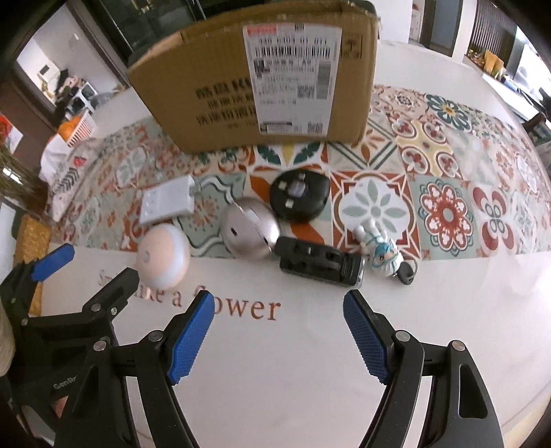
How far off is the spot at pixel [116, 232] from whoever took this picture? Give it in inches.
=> ~9.8in
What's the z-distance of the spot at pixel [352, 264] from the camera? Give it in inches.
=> ~6.4in
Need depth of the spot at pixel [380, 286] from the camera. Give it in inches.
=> ~6.8in
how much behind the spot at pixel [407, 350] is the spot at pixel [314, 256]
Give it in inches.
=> ~3.4in
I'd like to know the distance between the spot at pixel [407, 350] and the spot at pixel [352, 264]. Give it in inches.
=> ~4.1in
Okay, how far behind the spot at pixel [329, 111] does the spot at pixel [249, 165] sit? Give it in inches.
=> ~2.3in
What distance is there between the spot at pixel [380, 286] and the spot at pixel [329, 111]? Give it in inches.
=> ~6.8in
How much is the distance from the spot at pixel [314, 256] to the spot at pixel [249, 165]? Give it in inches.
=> ~5.7in
